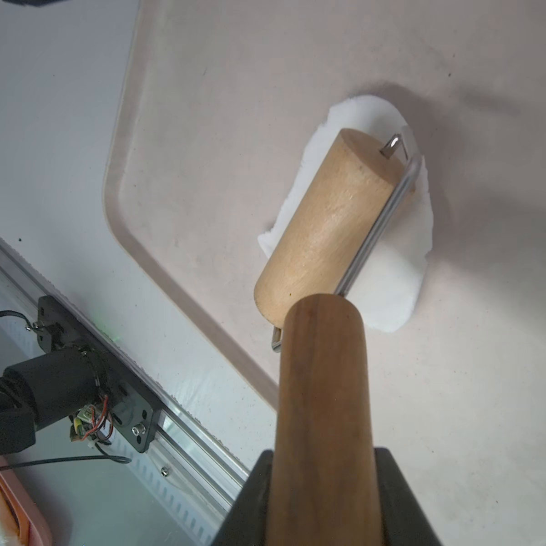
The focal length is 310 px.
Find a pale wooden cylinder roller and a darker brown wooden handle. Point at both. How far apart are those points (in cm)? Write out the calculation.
Pale wooden cylinder roller: pixel (355, 180), depth ≈ 11.9 cm
Darker brown wooden handle: pixel (325, 505), depth ≈ 6.3 cm
Gap in the image plane ≈ 8.1 cm
Depth gap = 11.9 - 6.3 = 5.6 cm
Distance = sqrt(gap in the image plane^2 + depth gap^2) = sqrt(8.1^2 + 5.6^2) = 9.8 cm
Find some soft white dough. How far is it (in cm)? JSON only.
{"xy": [385, 290], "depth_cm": 15.8}
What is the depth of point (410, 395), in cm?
18.2
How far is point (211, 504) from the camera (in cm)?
29.7
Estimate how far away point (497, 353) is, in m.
0.157
